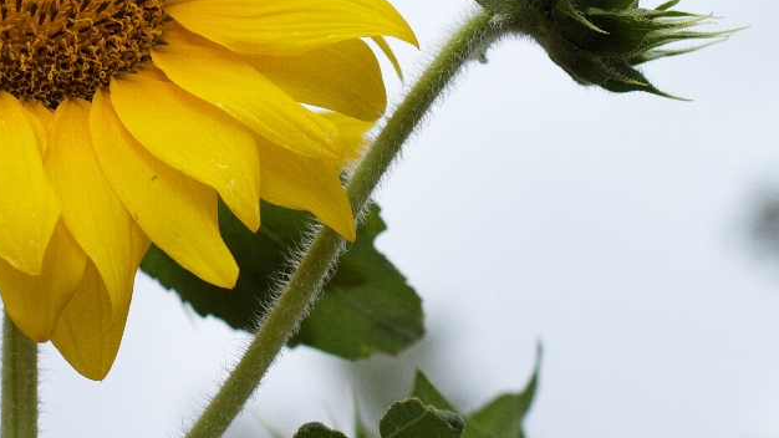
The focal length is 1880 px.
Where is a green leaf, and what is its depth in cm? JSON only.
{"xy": [340, 307], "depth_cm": 38.7}
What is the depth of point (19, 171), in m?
0.319
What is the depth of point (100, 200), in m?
0.322
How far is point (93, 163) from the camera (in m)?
0.330
